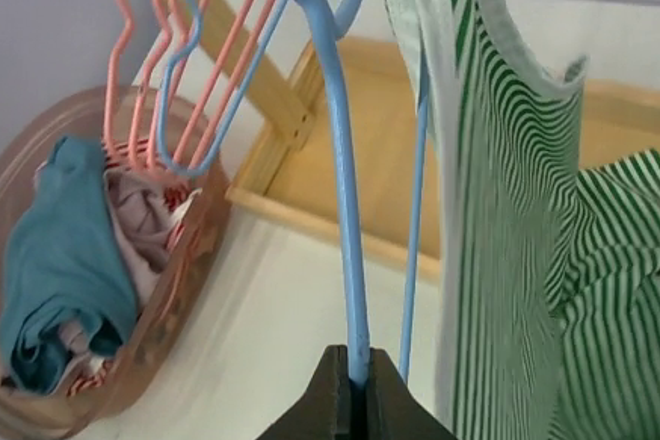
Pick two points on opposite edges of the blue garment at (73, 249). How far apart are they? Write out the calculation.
Physical size ≈ 27.3 cm
Edge pixels: (62, 374), (84, 141)
Apparent size = √((84 − 62)² + (374 − 141)²) = 234 px
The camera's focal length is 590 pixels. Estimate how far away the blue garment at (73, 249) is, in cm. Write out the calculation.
Depth = focal length × physical size / apparent size = 590 × 27.3 / 234 = 68.8 cm
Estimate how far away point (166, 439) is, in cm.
67.7
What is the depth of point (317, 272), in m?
0.68
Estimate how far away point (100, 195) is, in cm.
65.8
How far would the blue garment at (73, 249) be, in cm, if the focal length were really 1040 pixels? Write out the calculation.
Depth = focal length × physical size / apparent size = 1040 × 27.3 / 234 = 121.3 cm
